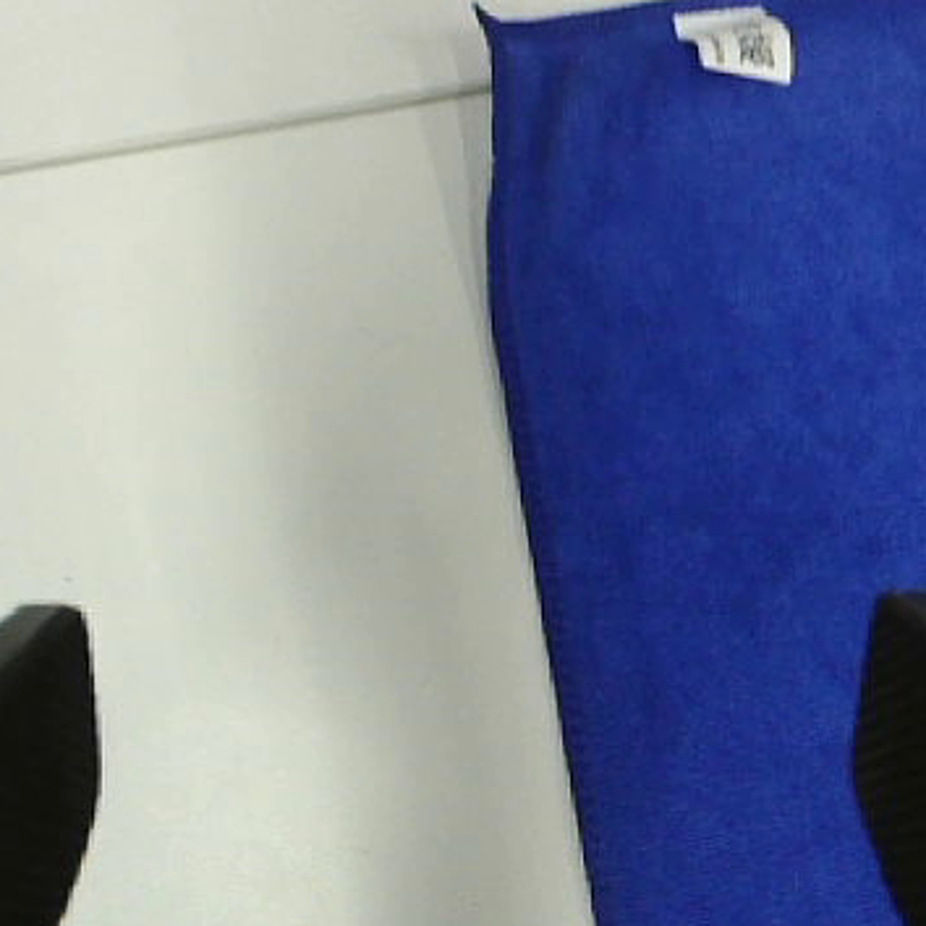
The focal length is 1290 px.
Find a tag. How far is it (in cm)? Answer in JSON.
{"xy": [744, 43], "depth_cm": 35.9}
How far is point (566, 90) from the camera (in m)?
0.351
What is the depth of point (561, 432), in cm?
33.9
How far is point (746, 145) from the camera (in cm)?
35.4
